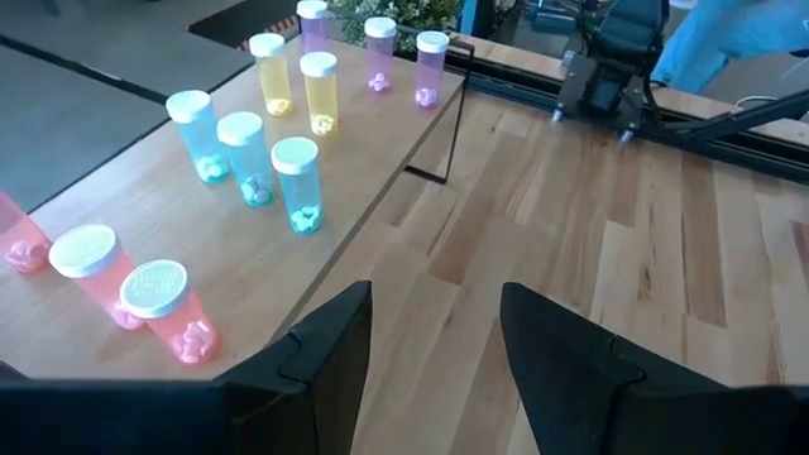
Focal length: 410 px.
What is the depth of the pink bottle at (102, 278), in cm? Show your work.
True span ≈ 2.6 cm
Endpoints: (88, 295), (125, 253)
Span in pixels = √((125 - 88)² + (295 - 253)²) = 56 px
Depth = focal length · true span / span in pixels = 410 · 2.6 / 56 = 19.0 cm
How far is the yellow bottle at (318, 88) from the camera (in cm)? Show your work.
True span ≈ 6.4 cm
Endpoints: (318, 52), (320, 134)
Span in pixels = √((320 - 318)² + (134 - 52)²) = 82 px
Depth = focal length · true span / span in pixels = 410 · 6.4 / 82 = 32.0 cm
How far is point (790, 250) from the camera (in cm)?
48.3
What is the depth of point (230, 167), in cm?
30.6
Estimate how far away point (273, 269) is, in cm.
25.0
